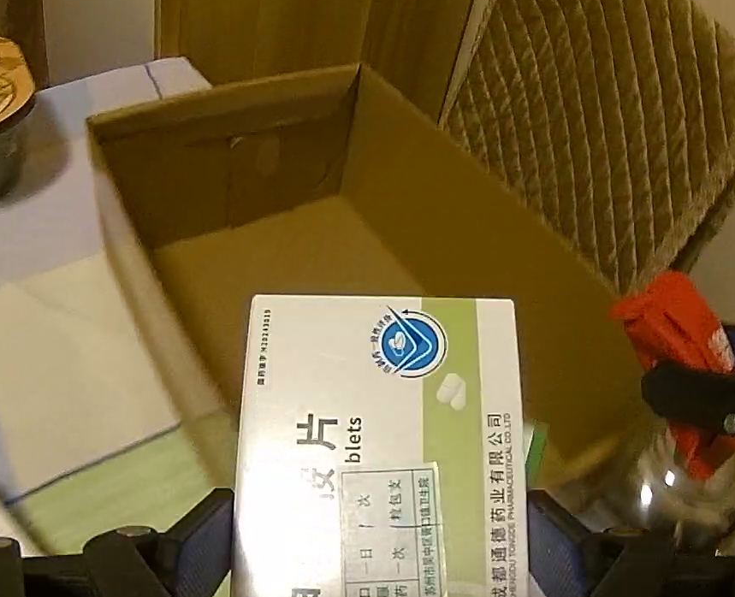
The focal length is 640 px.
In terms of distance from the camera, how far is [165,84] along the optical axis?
65.7 cm

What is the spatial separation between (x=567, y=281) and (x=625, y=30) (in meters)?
0.498

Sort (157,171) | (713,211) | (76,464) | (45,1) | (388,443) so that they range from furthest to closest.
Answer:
(45,1) > (713,211) > (157,171) > (76,464) > (388,443)

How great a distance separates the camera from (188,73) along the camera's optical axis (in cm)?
67.4

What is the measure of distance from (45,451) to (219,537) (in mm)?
284

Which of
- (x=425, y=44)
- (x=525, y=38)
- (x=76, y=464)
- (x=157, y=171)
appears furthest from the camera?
(x=425, y=44)

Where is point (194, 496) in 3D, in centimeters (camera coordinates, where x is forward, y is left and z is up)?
(35.4, 10.2, -11.5)

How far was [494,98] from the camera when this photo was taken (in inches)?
34.19

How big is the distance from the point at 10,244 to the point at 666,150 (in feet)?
2.248

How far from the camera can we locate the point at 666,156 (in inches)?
26.79

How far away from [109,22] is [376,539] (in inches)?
35.42

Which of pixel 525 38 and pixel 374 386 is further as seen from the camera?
pixel 525 38

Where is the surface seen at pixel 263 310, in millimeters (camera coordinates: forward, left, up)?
(165, 27, -3)

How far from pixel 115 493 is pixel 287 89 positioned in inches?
11.64

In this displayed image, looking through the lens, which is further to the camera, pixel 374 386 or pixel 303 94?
pixel 303 94

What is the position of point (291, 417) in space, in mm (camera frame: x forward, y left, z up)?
(152, 18, -29)

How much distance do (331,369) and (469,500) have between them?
46mm

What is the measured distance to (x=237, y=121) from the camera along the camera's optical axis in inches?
17.20

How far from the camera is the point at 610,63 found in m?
0.711

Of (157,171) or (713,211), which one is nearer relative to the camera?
(157,171)

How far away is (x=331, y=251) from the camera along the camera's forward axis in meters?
0.512

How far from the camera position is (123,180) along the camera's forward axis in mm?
419

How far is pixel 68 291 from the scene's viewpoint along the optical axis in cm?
44.2
